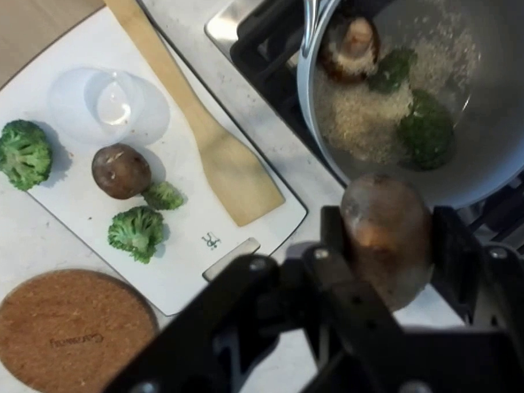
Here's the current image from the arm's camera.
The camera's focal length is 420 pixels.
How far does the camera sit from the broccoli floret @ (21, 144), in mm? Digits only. 389
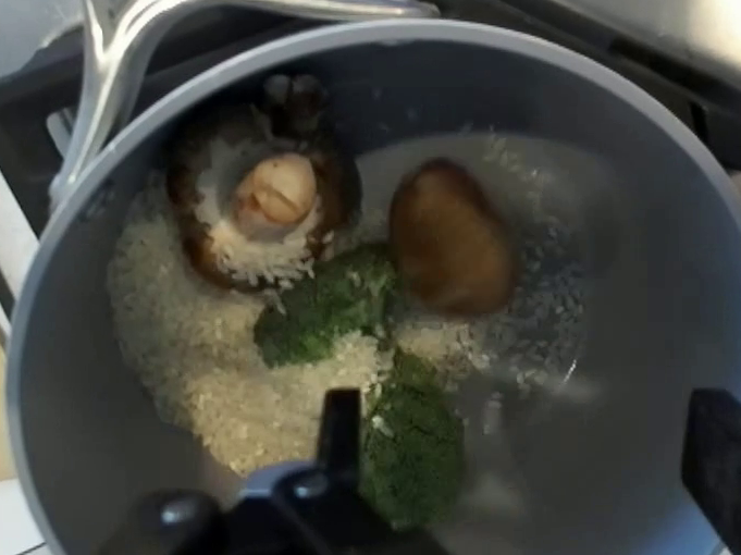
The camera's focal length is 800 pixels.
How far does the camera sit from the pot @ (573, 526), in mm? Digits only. 292
